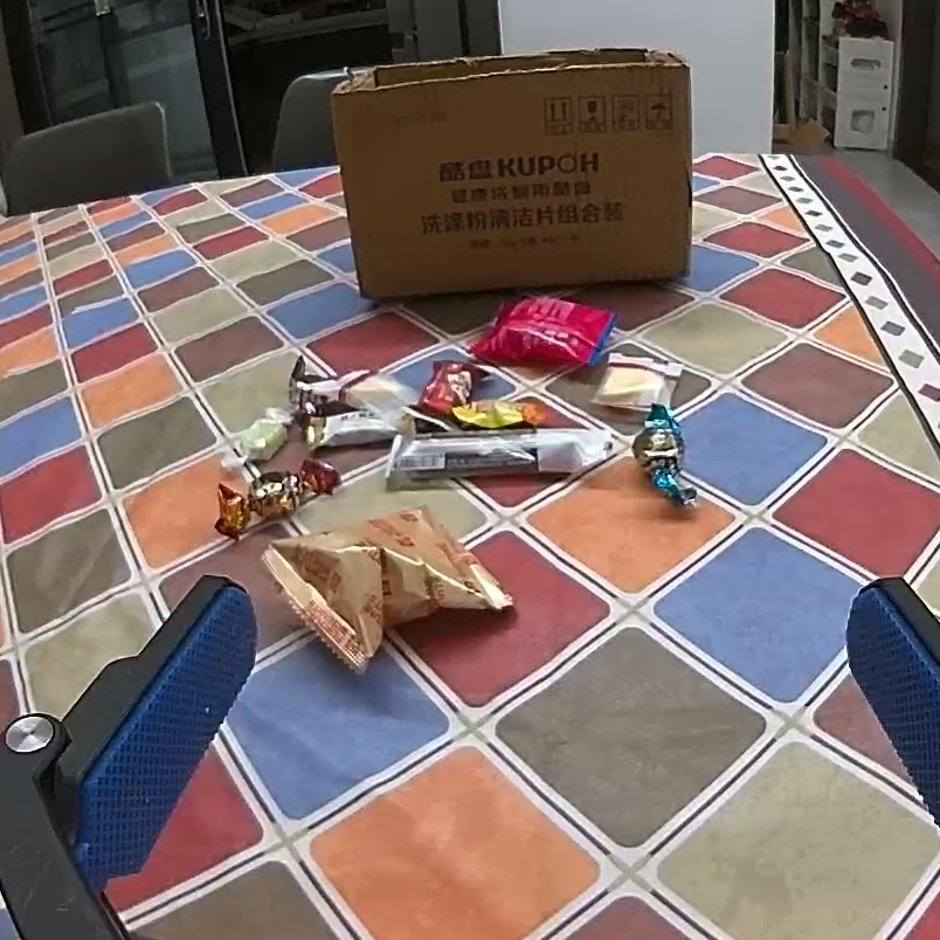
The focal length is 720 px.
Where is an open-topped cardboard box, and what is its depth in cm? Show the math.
Pixel: (513, 175)
Edges: (341, 184), (691, 162)
Apparent span = sqrt((691 - 341)^2 + (184 - 162)^2) = 351 px
Physical span ≈ 22.6 cm
Distance = focal length * physical span / apparent span = 720 * 22.6 / 351 = 46.4 cm
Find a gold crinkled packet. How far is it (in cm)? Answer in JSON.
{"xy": [391, 575], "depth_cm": 24.2}
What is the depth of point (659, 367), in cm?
39.8
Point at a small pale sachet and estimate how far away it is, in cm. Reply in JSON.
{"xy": [636, 382], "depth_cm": 37.6}
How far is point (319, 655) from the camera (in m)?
0.248
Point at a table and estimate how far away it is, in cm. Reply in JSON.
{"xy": [788, 532], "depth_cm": 28.8}
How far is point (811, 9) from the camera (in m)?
3.438
